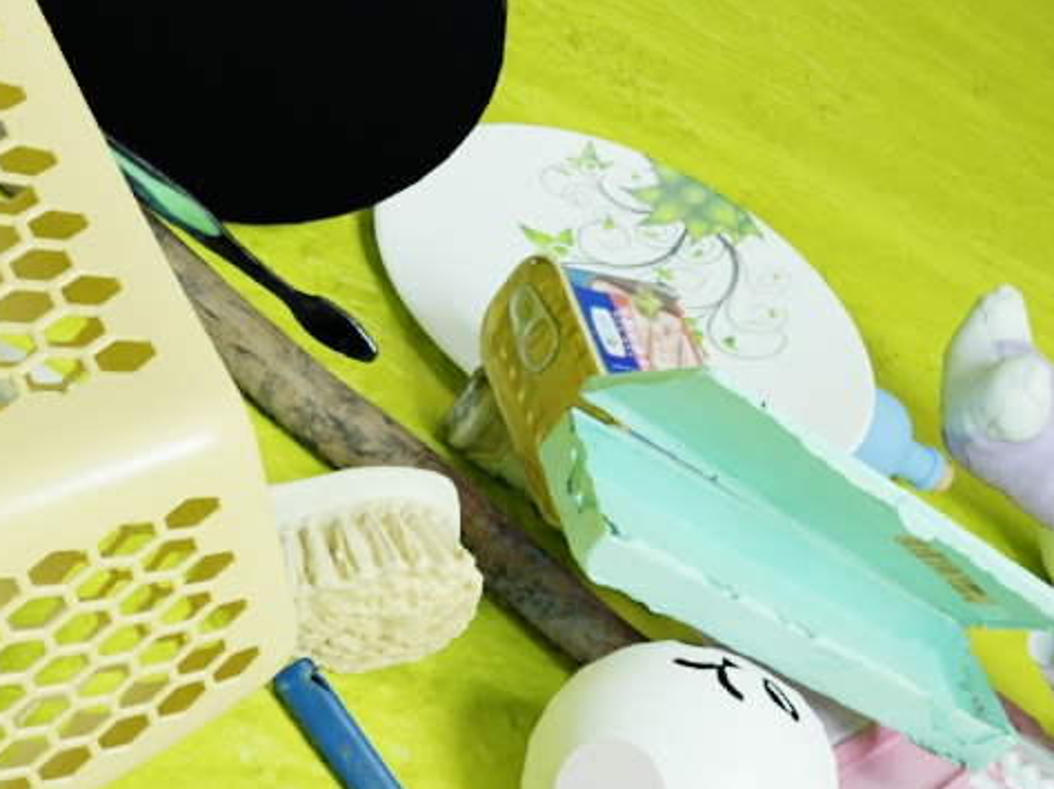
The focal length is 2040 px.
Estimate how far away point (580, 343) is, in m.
0.694
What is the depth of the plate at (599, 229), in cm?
87.9
